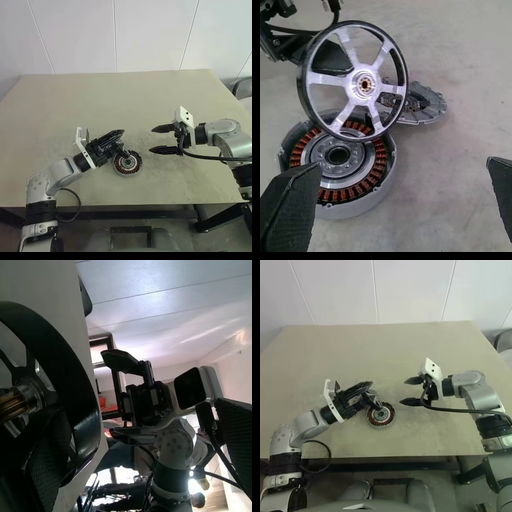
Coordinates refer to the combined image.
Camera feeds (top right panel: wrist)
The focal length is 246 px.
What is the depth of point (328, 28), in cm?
15.4
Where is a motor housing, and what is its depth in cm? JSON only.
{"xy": [337, 163], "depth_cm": 19.1}
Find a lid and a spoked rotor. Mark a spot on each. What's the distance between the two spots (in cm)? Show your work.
Lid: pixel (420, 108), depth ~ 23.2 cm
Spoked rotor: pixel (352, 80), depth ~ 16.6 cm
Offset across the image ~ 5.7 cm
Depth offset = 23.2 - 16.6 = 6.6 cm
Distance = sqrt(offset across the image**2 + depth offset**2) = sqrt(5.7**2 + 6.6**2) = 8.7 cm
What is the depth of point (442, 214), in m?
0.19
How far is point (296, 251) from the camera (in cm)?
7.2
